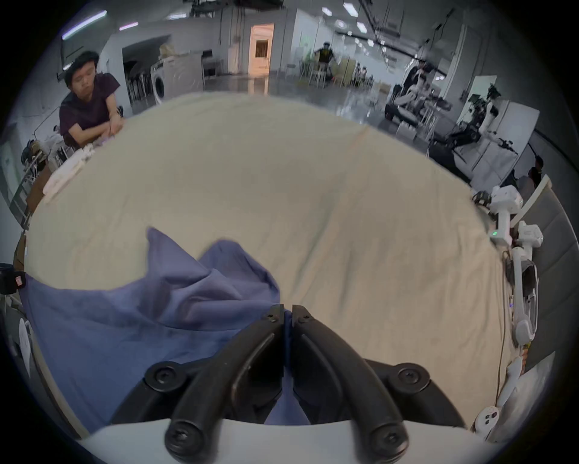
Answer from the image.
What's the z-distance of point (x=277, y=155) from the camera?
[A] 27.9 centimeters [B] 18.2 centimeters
A
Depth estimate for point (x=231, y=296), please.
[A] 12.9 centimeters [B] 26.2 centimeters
A
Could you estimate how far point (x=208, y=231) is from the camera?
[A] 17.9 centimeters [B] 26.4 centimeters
A
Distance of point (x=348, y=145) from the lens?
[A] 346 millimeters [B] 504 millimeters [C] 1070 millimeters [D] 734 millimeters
A
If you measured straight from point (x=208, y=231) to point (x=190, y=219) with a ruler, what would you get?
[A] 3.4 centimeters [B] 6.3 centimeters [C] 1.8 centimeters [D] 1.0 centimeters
A
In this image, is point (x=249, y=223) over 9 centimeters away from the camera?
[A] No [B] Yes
B
